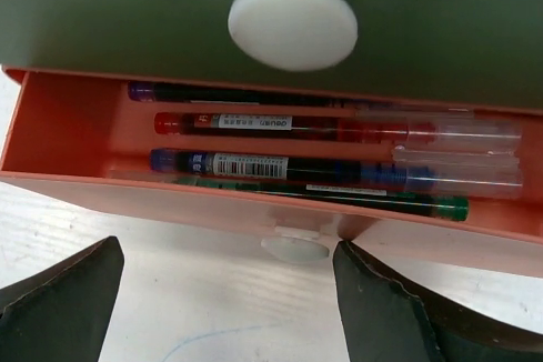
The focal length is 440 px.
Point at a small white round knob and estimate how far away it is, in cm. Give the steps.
Position in the image: (294, 24)
Opposite edges: (228, 24), (357, 24)
Apparent size = 357 - 228 = 129 px
Actual size ≈ 2.1 cm
Distance = focal length * actual size / apparent size = 440 * 2.1 / 129 = 7.2 cm
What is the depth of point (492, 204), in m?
0.160
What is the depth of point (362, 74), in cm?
9.2
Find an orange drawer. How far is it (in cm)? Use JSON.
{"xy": [78, 129], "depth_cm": 16.6}
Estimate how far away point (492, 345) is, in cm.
6.2
